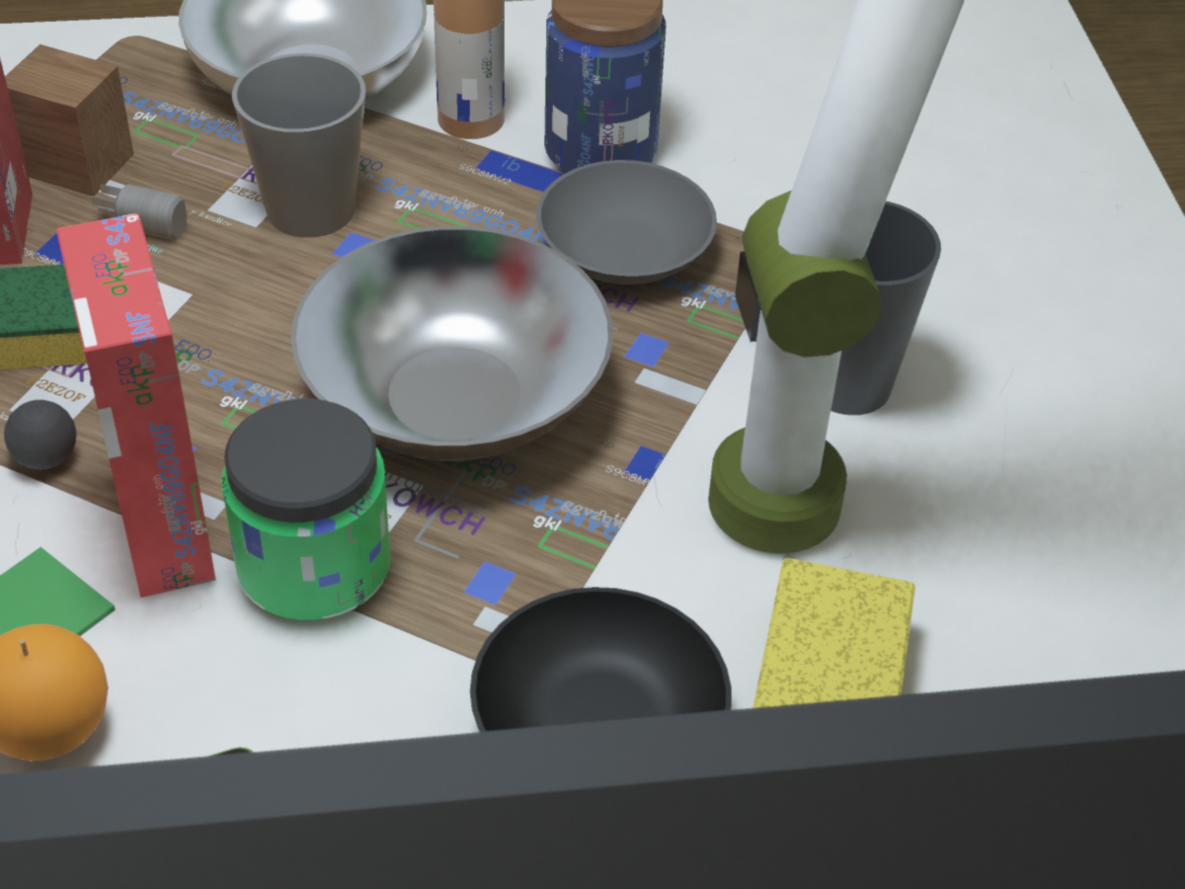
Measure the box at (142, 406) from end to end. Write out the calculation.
Real span ≈ 20.5 cm
Edges: (100, 220), (183, 587)
Span in pixels = sqrt((183 - 100)^2 + (587 - 220)^2) = 376 px
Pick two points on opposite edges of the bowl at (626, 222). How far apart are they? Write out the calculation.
Real span ≈ 11.5 cm
Edges: (537, 222), (716, 222)
Span in pixels = 716 - 537 = 179 px
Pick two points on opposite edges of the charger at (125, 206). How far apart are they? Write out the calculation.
Real span ≈ 6.3 cm
Edges: (91, 198), (186, 220)
Span in pixels = sqrt((186 - 91)^2 + (220 - 198)^2) = 98 px
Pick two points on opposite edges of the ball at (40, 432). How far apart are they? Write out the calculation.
Real span ≈ 3.9 cm
Edges: (40, 399), (40, 468)
Span in pixels = 468 - 399 = 69 px
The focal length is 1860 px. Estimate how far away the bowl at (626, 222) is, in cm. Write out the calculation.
Distance = focal length * real span / span in pixels = 1860 * 11.5 / 179 = 119.5 cm
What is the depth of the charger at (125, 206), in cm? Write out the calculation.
Distance = focal length * real span / span in pixels = 1860 * 6.3 / 98 = 119.6 cm
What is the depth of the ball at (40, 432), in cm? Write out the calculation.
Distance = focal length * real span / span in pixels = 1860 * 3.9 / 69 = 105.1 cm
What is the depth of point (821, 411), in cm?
98.8
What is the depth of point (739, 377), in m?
1.14
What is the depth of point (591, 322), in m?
1.11
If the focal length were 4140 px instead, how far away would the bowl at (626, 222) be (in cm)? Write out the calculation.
Distance = focal length * real span / span in pixels = 4140 * 11.5 / 179 = 266.0 cm
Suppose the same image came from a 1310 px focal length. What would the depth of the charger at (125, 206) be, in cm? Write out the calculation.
Distance = focal length * real span / span in pixels = 1310 * 6.3 / 98 = 84.2 cm
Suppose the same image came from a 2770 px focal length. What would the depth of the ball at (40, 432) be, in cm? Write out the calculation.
Distance = focal length * real span / span in pixels = 2770 * 3.9 / 69 = 156.6 cm
